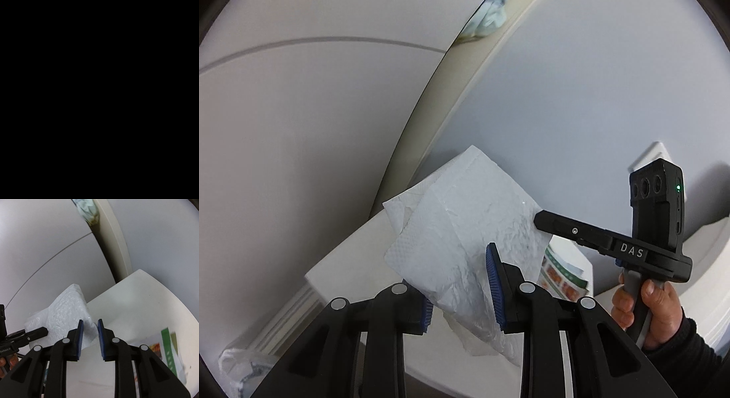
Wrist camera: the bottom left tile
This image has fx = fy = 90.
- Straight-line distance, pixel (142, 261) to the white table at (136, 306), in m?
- Around 0.171 meters.
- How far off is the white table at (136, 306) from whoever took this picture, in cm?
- Around 21.0 centimeters.
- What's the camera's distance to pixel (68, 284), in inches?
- Around 14.4 inches.
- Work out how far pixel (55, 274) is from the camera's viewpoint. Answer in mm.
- Around 314 millimeters.
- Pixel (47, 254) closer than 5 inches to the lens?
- No.
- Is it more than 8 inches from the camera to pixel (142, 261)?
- Yes.
